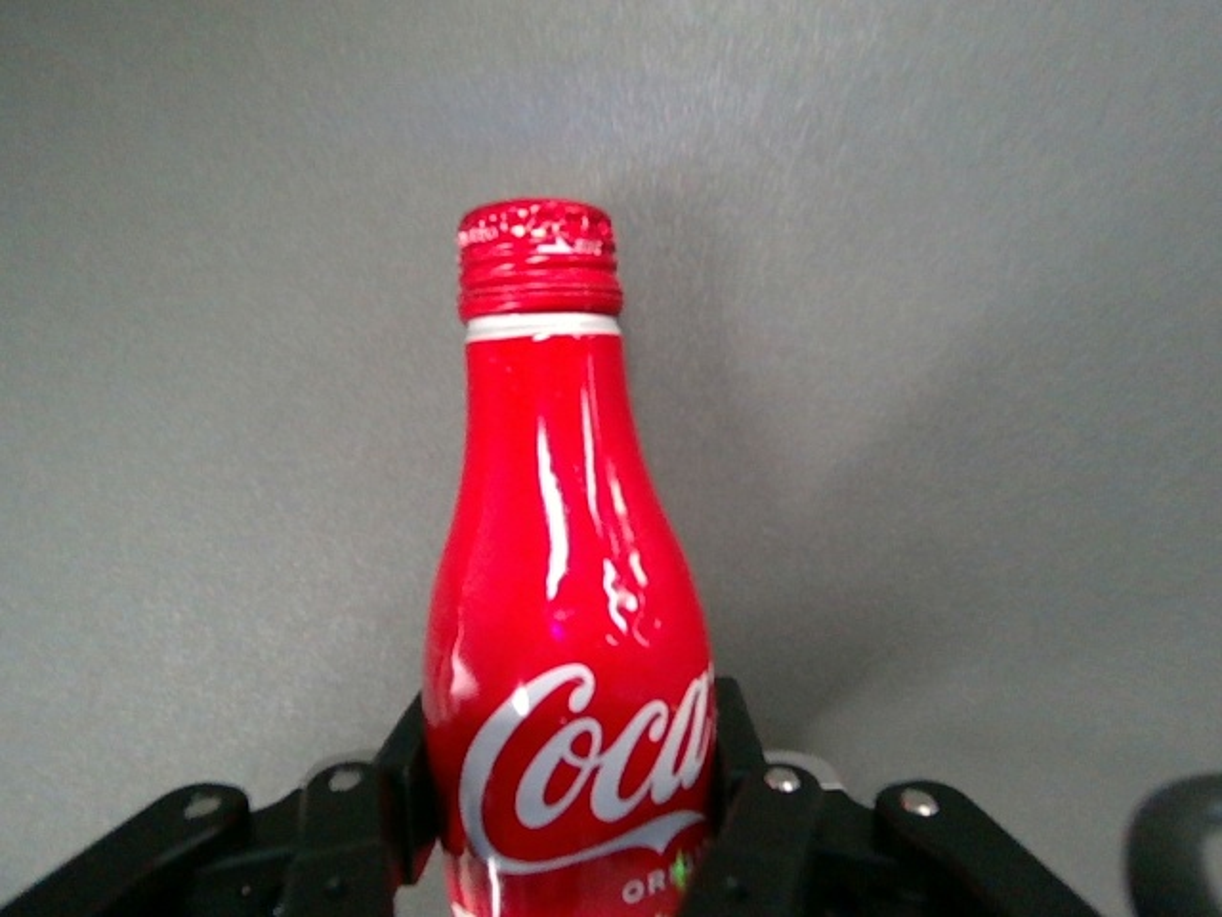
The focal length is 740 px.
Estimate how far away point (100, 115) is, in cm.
15.9
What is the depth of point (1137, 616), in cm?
15.4
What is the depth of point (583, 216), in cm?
11.7
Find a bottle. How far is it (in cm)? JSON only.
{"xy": [569, 721], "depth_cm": 10.4}
